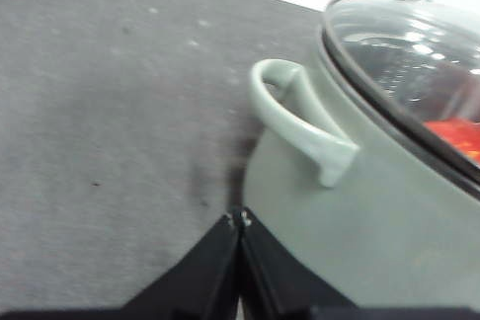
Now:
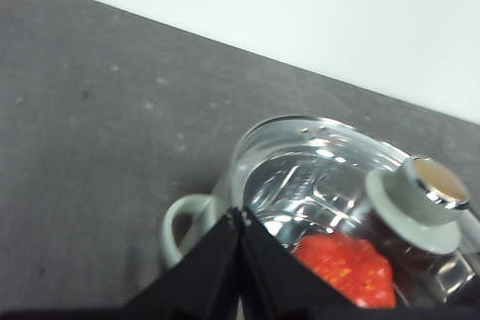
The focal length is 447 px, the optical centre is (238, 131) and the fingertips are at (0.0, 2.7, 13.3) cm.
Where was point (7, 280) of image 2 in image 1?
[56, 192]
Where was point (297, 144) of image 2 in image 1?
[385, 35]
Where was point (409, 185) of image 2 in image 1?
out of view
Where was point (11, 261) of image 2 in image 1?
[60, 172]
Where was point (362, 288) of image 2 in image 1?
out of view
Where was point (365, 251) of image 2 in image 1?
out of view
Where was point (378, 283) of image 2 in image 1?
out of view
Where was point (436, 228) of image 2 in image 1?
out of view
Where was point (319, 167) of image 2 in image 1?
[412, 65]
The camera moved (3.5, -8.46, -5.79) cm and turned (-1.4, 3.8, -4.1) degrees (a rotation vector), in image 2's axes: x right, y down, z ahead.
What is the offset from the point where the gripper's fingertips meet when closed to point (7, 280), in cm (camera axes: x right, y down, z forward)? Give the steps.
Same point in image 1: (56, 192)
Lens distortion: small
Without the rotation = (56, 192) rotated by (1.4, -3.8, 4.1) degrees = (17, 168)
Parallax in y = 168 - 280 = -112 px
Pixels from centre = 168 - 131 = 37 px
Depth = (focal length * move down - pixels from centre * move ahead) / parallax = (447 * (-8.46) - 37 * (-5.79)) / (-112) = (-3781.62 - (-214.23)) / (-112) = -3567.39 / (-112) = 31.9 cm
Right of the camera = (x - centre x) * depth / focal length = (7 - 238) * 31.9 / 447 = -16.5 cm
Down from the camera = (y - centre y) * depth / focal length = (280 - 131) * 31.9 / 447 = 10.6 cm
Offset = (right, down, depth) - fingertips = (-16.5, 10.6, 31.9) - (0.0, 2.7, 13.3) = (-16.5, 7.9, 18.6) cm
Would the fingertips close on that exact spot? no
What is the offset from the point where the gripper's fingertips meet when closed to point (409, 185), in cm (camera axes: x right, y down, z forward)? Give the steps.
Same point in image 1: out of view, so can't triangulate
Estimated depth: about 27.9 cm
Right of the camera = (x - centre x) * depth / focal length = (409 - 238) * 27.9 / 447 = 10.7 cm
Down from the camera = (y - centre y) * depth / focal length = (185 - 131) * 27.9 / 447 = 3.4 cm
Offset = (right, down, depth) - fingertips = (10.7, 3.4, 27.9) - (0.0, 2.7, 13.3) = (10.7, 0.7, 14.6) cm
Would the fingertips close on that exact spot? no
